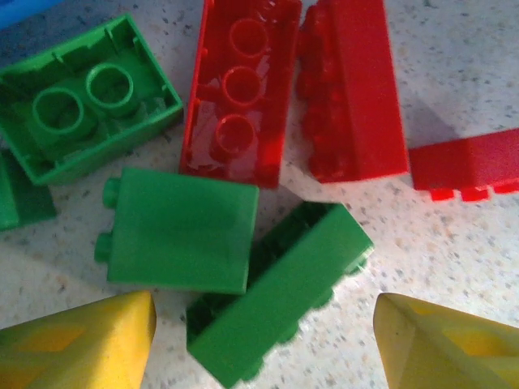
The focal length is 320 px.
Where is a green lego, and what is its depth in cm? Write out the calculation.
Location: (319, 245)
Edges: (200, 363), (349, 214)
Apparent span = √((349 − 200)² + (363 − 214)²) = 211 px
Actual span ≈ 6.2 cm
Distance = focal length × actual span / apparent span = 320 × 6.2 / 211 = 9.4 cm
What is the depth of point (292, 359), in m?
0.128
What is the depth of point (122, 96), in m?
0.106
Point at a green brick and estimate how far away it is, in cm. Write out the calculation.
Location: (182, 232)
Edges: (114, 223), (251, 242)
Apparent span = √((251 − 114)² + (242 − 223)²) = 138 px
Actual span ≈ 3.8 cm
Distance = focal length × actual span / apparent span = 320 × 3.8 / 138 = 8.8 cm
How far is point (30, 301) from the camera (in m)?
0.107
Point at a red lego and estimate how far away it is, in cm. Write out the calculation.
Location: (246, 58)
Edges: (193, 82), (290, 94)
Apparent span = √((290 − 193)² + (94 − 82)²) = 98 px
Actual span ≈ 3.1 cm
Distance = focal length × actual span / apparent span = 320 × 3.1 / 98 = 10.1 cm
